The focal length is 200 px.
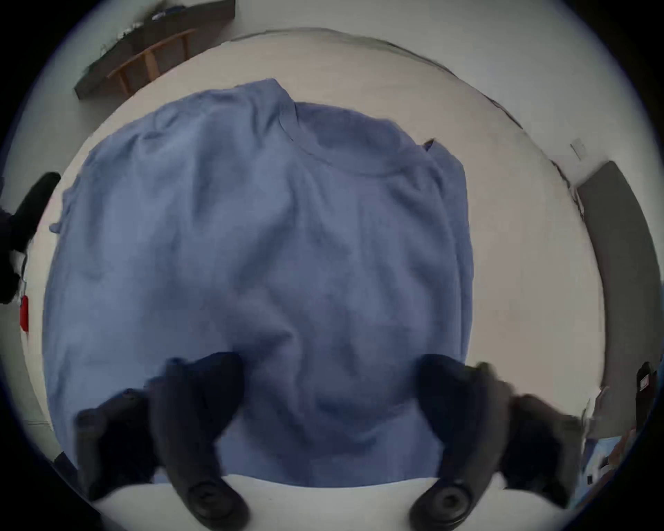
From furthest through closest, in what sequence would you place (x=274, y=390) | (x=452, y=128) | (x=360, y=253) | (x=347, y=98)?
(x=452, y=128)
(x=347, y=98)
(x=360, y=253)
(x=274, y=390)

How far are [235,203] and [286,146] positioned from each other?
0.063 meters

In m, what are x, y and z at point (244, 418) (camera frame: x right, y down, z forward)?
(-0.047, 0.081, 0.077)

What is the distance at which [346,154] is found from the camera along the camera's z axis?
0.456 feet

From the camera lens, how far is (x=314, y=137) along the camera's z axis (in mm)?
140

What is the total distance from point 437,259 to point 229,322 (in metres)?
0.134

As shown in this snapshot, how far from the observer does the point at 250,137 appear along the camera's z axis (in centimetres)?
13.0

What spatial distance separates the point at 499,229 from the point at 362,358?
0.186 m

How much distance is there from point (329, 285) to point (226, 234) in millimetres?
67

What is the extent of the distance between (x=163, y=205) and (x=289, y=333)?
12.8 cm

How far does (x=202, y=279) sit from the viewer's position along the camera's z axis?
95mm

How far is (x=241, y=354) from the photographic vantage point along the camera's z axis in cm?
8.8

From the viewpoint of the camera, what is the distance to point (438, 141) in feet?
0.584

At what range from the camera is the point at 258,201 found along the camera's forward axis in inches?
4.45

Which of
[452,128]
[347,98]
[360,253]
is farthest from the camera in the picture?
[452,128]

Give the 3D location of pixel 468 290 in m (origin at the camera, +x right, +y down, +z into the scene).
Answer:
(0.099, 0.018, 0.121)

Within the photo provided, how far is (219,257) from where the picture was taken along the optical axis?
100 mm

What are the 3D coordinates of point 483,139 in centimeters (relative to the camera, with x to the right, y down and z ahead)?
(26.0, -21.8, 22.4)

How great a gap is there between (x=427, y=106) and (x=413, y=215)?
0.790 feet

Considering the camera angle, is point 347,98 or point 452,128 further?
point 452,128

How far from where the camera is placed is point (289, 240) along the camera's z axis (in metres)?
0.112

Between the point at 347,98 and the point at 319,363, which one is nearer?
the point at 319,363

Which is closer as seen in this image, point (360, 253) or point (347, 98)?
point (360, 253)
